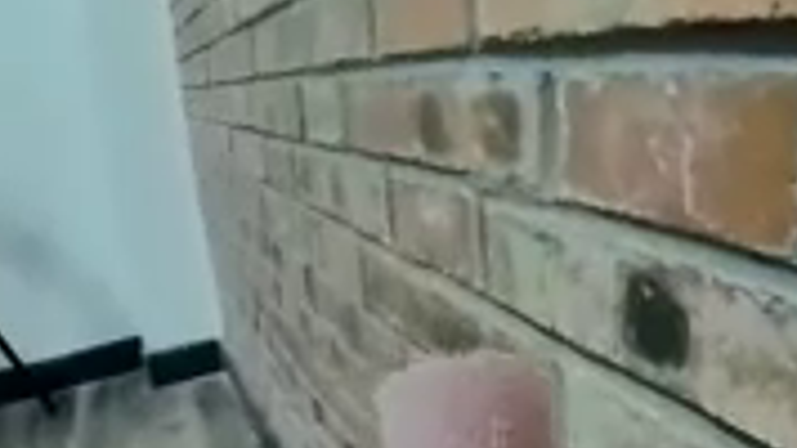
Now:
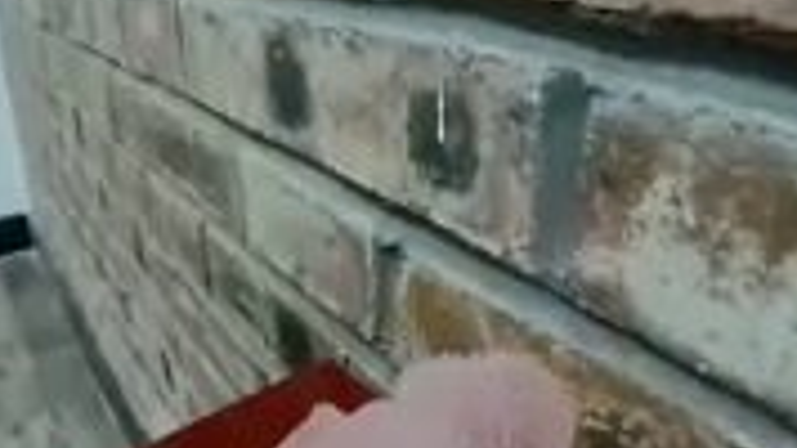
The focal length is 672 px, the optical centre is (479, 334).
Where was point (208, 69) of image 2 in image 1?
[529, 281]
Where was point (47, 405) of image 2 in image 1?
out of view
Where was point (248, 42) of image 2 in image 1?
[598, 269]
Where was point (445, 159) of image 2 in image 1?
out of view
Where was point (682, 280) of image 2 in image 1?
out of view
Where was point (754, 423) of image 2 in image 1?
out of view
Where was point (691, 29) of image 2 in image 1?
out of view
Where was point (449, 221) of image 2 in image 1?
out of view
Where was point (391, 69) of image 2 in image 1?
out of view
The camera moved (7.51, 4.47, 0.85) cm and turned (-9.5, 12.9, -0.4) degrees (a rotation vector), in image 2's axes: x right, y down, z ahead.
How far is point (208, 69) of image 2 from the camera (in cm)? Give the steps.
Same point in image 1: (529, 281)
Lens distortion: too large to triangulate
Estimated depth ≈ 27.1 cm
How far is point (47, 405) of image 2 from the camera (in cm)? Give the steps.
Same point in image 1: out of view, so can't triangulate
Estimated depth ≈ 99.8 cm
